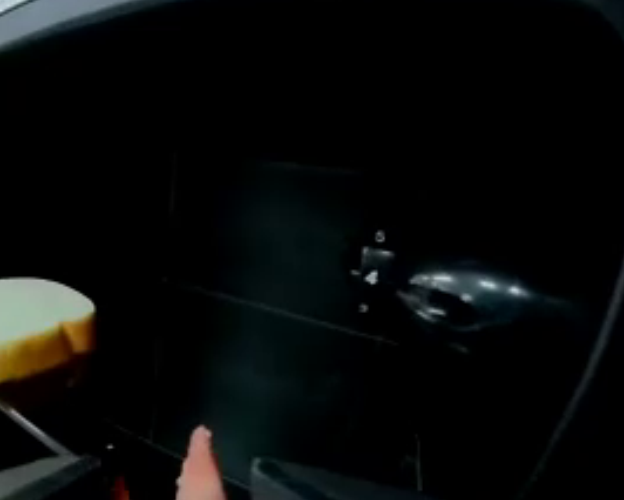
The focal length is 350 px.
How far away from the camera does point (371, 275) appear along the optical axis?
0.126m

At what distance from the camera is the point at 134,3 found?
7.8 centimetres

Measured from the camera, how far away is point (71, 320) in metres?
0.145

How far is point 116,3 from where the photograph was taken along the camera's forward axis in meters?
0.078

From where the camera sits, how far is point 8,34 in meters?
0.084

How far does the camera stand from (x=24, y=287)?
169mm

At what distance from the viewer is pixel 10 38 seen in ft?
0.279
